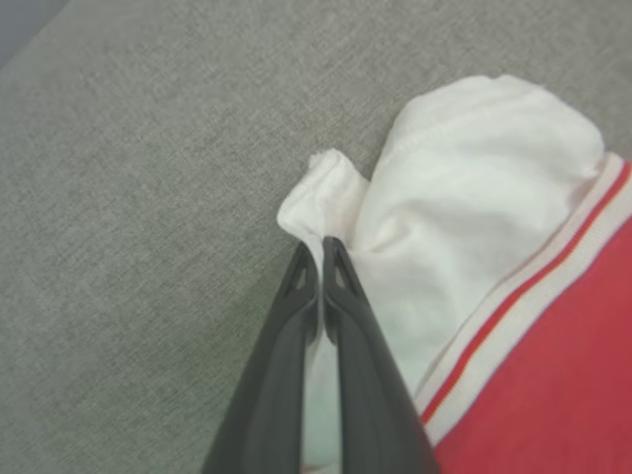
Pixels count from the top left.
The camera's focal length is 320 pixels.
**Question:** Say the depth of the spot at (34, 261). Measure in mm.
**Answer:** Somewhere near 123 millimeters.

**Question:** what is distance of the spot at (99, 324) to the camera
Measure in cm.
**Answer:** The camera is 12.1 centimeters from the spot at (99, 324).

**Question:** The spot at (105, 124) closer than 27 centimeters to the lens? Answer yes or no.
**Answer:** Yes

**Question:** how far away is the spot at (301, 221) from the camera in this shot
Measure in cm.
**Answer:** Roughly 10.1 centimeters from the viewpoint.

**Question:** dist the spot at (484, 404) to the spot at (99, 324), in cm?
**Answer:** Around 14.2 centimeters, point to point.

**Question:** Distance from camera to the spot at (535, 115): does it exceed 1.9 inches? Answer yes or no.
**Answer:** Yes

